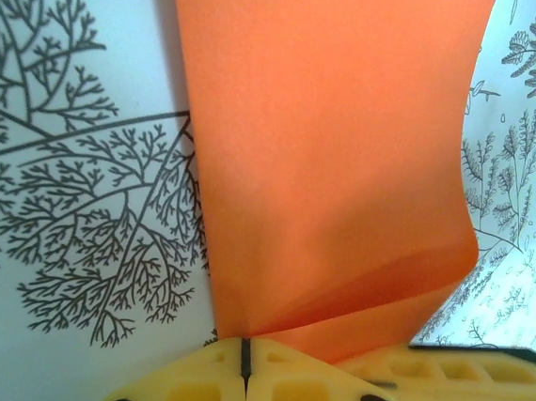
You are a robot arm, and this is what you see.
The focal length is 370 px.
The distance between the camera and the creased orange sheet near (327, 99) comes out to 8.2 cm.
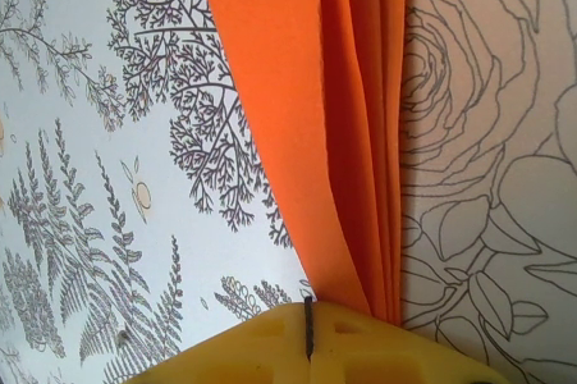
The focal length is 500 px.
The distance between the camera and the sheet near (554, 104) comes out to 5.9 cm.
